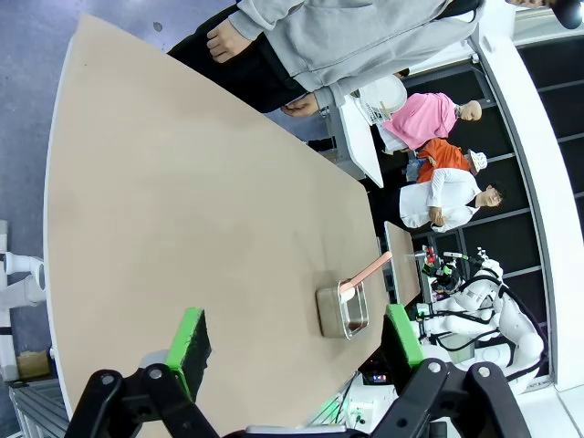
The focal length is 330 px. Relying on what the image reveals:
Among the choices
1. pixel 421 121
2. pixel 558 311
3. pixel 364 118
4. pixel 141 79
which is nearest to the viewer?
pixel 141 79

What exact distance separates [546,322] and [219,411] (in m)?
4.757

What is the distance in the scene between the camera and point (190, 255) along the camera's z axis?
39.3 cm

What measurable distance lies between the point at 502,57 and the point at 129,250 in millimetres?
5147

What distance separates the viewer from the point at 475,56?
12.492ft

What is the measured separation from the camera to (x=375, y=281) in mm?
1122

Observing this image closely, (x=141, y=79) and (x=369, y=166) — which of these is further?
(x=369, y=166)

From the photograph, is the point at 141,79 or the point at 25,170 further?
the point at 25,170

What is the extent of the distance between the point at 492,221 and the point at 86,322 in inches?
183.86

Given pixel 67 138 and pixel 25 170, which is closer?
pixel 67 138

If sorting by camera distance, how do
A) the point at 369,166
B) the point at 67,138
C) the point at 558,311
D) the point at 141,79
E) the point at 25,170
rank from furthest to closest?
the point at 558,311 → the point at 369,166 → the point at 25,170 → the point at 141,79 → the point at 67,138

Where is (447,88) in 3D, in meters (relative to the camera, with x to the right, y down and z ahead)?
(2.261, -1.965, 4.146)

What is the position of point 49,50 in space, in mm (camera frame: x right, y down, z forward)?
(-923, -663, 896)

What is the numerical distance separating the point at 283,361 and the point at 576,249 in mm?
4364

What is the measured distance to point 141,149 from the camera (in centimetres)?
35.6

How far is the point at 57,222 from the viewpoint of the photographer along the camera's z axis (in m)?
0.245

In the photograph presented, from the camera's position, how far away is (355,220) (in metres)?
1.072

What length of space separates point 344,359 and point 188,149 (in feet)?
1.928

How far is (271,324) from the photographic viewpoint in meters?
0.511

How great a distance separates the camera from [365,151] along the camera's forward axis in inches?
62.69

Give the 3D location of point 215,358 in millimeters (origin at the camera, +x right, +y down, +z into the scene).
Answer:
(-94, 168, 385)

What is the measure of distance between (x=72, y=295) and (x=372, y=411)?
1.057 m

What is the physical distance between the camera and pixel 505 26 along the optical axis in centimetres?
325.1
